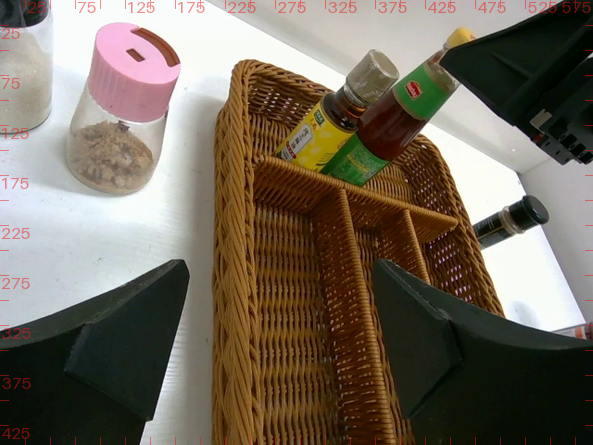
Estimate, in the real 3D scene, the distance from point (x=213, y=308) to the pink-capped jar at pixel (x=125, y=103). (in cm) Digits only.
14.8
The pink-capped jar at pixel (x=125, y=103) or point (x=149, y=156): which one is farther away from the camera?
point (x=149, y=156)
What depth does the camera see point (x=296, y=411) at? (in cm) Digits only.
25.7
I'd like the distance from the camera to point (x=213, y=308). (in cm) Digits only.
26.5
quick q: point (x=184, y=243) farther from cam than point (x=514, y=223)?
no
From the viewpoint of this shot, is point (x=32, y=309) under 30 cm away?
yes
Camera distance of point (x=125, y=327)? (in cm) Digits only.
9.7
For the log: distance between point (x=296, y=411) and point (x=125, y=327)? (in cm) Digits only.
19.7
